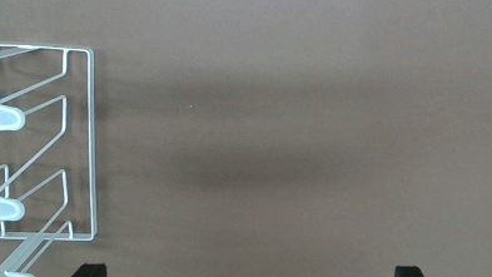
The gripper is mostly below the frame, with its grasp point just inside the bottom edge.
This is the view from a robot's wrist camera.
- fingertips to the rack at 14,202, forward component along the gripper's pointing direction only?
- About 23.7 centimetres.
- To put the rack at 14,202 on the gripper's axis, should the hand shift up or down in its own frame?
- Down.
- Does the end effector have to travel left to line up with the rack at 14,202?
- Yes
